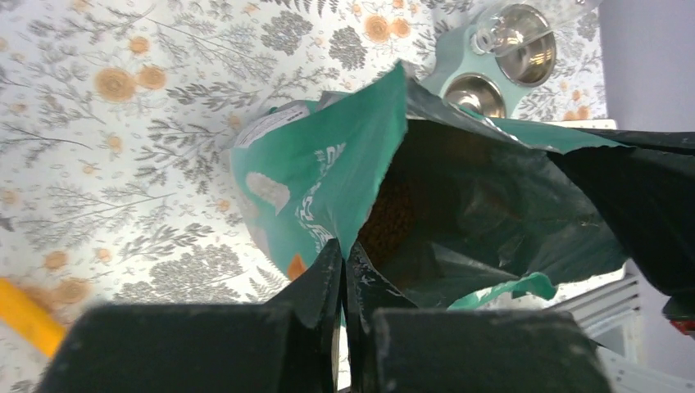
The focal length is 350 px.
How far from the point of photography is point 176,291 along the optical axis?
17.21 inches

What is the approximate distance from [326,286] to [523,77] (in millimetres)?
632

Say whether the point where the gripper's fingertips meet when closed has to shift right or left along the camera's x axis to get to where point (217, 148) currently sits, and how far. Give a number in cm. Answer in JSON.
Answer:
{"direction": "left", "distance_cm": 16.7}

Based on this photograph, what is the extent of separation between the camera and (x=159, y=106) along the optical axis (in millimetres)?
425

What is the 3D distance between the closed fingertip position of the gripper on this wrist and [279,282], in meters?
0.360

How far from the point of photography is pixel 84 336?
0.032 meters

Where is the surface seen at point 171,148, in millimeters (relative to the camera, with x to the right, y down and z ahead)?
(-219, -64, 431)

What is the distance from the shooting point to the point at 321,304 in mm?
78

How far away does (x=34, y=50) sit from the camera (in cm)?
38.0

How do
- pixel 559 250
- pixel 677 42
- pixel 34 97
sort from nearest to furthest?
1. pixel 559 250
2. pixel 34 97
3. pixel 677 42

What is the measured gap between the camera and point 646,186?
138mm

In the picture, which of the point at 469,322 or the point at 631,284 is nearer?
the point at 469,322

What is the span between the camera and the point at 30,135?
0.381m

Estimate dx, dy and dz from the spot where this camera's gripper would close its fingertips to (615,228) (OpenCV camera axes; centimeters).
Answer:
(12.2, -0.6, 0.7)

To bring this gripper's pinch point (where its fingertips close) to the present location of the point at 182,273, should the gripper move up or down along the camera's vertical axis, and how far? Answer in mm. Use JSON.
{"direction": "down", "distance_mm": 74}

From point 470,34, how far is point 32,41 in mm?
550

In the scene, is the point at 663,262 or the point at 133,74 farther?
the point at 133,74

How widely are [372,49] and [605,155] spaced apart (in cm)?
44.0

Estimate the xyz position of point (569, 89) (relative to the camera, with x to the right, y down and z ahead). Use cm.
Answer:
(42.7, -21.5, 67.8)

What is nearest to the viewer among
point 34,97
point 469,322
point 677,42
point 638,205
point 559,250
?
point 469,322

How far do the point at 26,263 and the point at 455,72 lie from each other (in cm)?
58.8

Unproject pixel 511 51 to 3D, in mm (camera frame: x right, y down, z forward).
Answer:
(264, -243, 570)

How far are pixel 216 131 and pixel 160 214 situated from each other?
125 mm

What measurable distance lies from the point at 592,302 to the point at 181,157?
804mm

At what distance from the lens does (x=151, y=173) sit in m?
0.424

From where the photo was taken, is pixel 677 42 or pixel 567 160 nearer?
pixel 567 160

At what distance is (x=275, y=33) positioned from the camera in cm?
47.3
